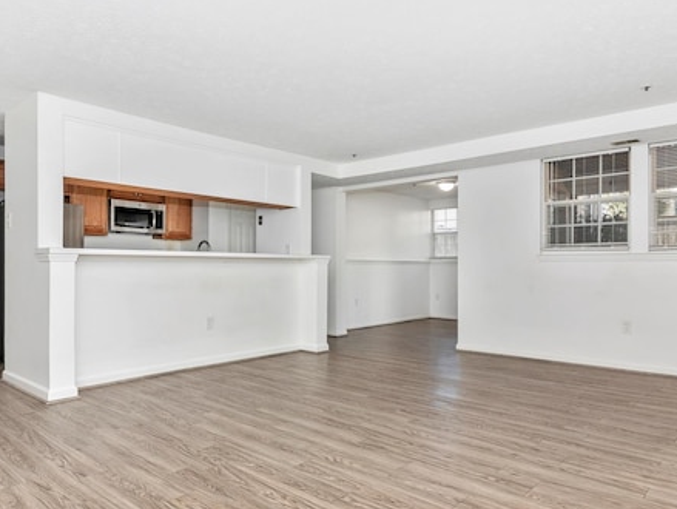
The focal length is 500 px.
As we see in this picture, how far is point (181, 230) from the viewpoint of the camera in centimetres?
600

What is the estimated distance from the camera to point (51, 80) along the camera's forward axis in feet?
11.5

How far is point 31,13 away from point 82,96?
4.39ft

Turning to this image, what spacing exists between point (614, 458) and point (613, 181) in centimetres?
347

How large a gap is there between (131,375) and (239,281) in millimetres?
1535

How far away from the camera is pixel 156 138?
15.0 feet

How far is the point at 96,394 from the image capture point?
3.84 m

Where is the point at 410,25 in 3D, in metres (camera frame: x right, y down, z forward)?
(0.40, -1.28, 2.83)

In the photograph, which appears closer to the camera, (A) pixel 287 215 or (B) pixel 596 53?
(B) pixel 596 53

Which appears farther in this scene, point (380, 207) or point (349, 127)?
point (380, 207)

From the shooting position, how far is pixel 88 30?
275 centimetres

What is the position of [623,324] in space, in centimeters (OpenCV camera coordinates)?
(286, 71, 512)

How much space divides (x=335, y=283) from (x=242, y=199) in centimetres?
246

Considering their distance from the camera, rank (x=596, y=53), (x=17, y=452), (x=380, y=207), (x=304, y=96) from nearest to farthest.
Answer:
(x=17, y=452) → (x=596, y=53) → (x=304, y=96) → (x=380, y=207)

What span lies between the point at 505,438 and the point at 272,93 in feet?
9.55

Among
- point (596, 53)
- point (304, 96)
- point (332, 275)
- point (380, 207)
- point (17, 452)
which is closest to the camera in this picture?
point (17, 452)

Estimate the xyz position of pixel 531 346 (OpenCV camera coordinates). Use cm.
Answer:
(216, 104, 567)

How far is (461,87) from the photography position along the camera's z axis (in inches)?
149

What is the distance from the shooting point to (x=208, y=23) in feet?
8.95

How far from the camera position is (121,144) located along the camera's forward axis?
14.2 feet

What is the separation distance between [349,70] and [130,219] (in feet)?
10.9

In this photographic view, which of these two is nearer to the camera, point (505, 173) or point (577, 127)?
point (577, 127)

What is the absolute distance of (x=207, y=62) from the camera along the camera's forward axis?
3250 millimetres
